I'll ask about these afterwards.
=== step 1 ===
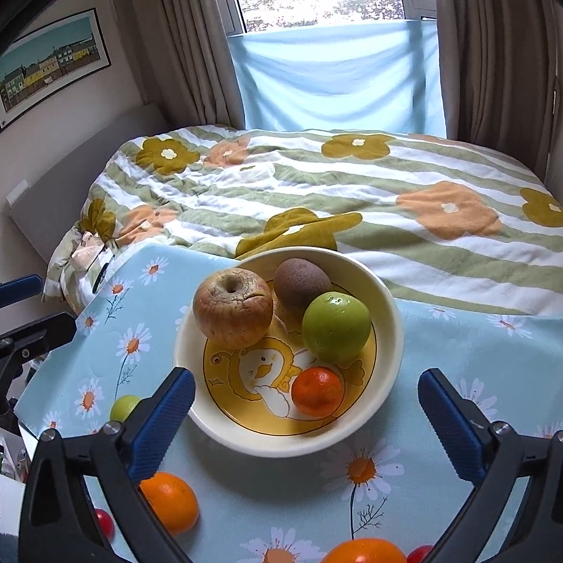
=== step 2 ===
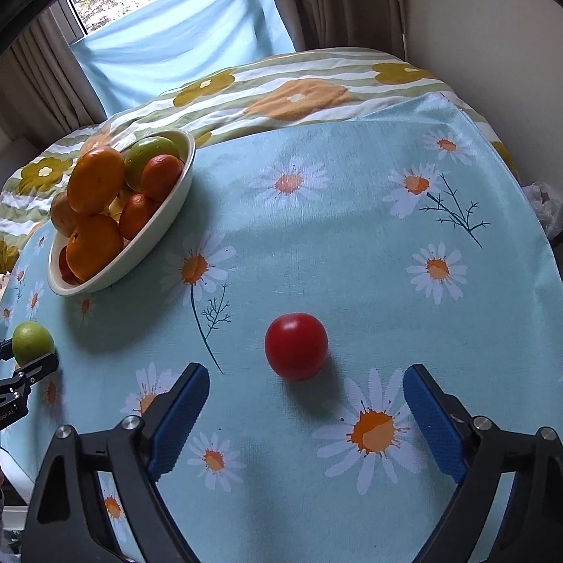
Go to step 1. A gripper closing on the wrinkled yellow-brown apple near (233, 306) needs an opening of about 6.9 cm.
